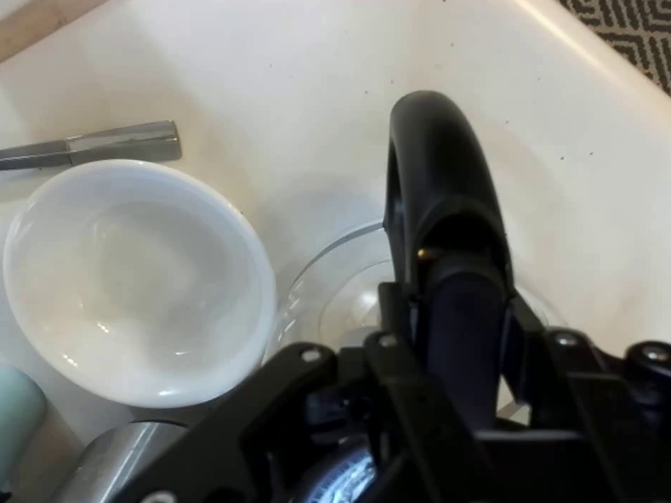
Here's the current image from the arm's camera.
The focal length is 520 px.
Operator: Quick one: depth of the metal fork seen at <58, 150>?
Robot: Estimated at 10.7 inches.
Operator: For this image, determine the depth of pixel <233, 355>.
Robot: Pixel <233, 355> sits about 11.6 inches away.
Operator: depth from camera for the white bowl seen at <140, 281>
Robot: Roughly 11.8 inches from the viewpoint.
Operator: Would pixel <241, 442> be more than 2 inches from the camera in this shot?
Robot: Yes
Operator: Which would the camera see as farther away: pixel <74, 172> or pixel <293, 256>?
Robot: Pixel <293, 256> is the farther one.
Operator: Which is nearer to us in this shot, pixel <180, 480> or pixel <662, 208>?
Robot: Pretty sure it's pixel <180, 480>.
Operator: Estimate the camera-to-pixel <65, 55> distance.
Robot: 10.3 inches, roughly.
